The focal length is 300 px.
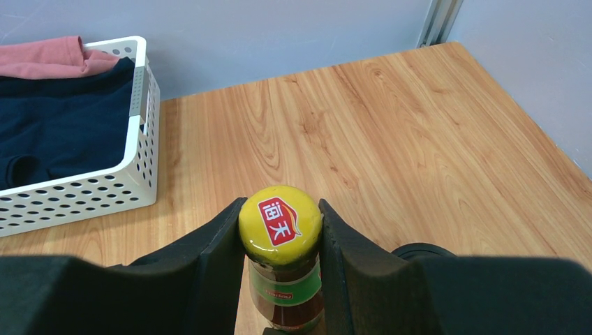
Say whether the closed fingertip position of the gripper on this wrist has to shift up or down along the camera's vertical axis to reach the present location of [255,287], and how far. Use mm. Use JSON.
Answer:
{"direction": "down", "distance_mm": 40}

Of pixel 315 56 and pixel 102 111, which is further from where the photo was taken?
pixel 315 56

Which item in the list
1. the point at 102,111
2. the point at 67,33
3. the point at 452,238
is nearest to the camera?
the point at 452,238

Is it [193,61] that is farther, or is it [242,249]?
[193,61]

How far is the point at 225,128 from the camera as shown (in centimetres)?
39.4

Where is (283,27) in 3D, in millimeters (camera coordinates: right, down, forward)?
(-14, -204, 442)

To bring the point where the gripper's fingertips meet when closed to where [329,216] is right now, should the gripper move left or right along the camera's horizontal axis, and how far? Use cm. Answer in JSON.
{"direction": "right", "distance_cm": 2.0}

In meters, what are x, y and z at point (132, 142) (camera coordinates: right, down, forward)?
(-0.149, -0.021, 0.278)

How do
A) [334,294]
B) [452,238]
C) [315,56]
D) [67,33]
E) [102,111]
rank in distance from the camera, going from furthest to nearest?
1. [315,56]
2. [67,33]
3. [102,111]
4. [452,238]
5. [334,294]

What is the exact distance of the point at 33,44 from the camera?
355 millimetres

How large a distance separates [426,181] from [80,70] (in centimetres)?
41.7

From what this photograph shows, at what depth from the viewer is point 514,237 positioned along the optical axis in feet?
0.977

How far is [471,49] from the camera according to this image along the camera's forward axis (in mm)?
454

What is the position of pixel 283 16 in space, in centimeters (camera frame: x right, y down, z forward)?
(-1.3, -21.3, 42.8)

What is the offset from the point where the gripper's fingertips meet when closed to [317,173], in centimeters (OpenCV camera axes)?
(3.5, -1.0, 20.0)

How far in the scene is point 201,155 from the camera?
37.1 centimetres

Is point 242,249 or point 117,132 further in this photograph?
point 117,132

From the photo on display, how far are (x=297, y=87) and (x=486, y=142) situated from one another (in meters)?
0.254

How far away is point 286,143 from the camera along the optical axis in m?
0.376

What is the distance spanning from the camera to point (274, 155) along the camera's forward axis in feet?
1.203

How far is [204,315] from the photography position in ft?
0.262

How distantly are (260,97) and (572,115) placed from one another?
0.374m

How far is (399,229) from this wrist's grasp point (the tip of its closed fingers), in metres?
0.201

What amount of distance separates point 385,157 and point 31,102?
0.421 metres

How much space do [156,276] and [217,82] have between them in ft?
1.541

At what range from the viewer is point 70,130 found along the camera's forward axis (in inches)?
13.10

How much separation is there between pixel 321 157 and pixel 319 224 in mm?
250
